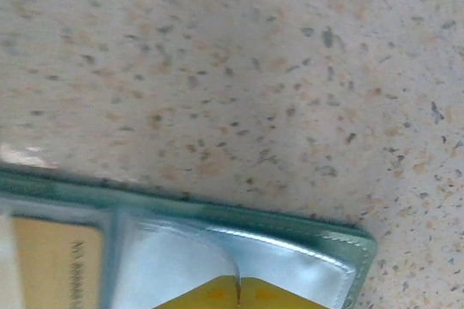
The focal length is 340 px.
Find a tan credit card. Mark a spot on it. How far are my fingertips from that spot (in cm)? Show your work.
Where the fingertips would meet: at (239, 294), depth ≈ 9.3 cm
Tan credit card: at (59, 254), depth ≈ 9.4 cm
Forward = object depth − fingertip depth = 9.4 − 9.3 = 0.1 cm
Right of the fingertips ≈ -5.0 cm
Down from the fingertips ≈ -1.1 cm
Straight-line distance = √(forward² + right² + down²) = √(0.1² + (-5.0)² + (-1.1)²) = 5.1 cm
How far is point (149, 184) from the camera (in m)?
0.102
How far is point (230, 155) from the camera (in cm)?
10.0
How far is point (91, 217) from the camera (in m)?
0.094
